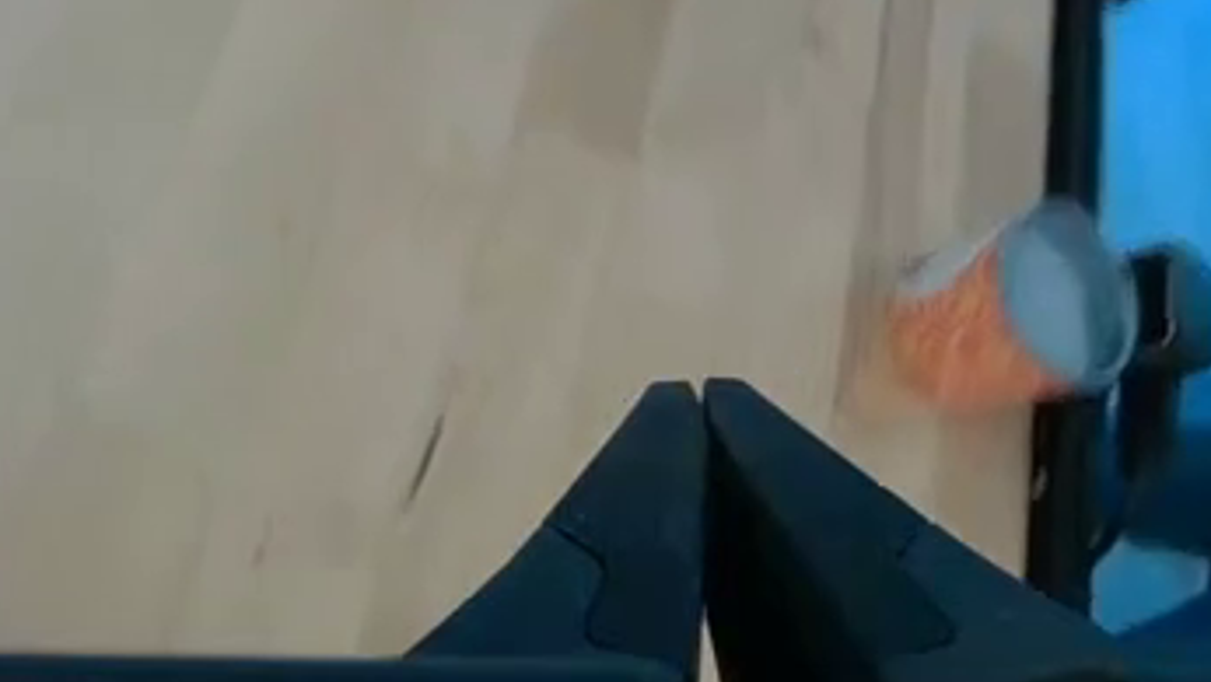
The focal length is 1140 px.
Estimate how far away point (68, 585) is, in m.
0.29
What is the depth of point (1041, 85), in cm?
51.6
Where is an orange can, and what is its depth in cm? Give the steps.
Position in the image: (1013, 306)
Endpoints: (887, 334), (1130, 283)
Size in the image = √((1130 − 887)² + (334 − 283)²) = 248 px
Real size ≈ 8.7 cm
Depth = focal length × real size / size in the image = 1140 × 8.7 / 248 = 40.0 cm
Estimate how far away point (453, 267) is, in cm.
36.1
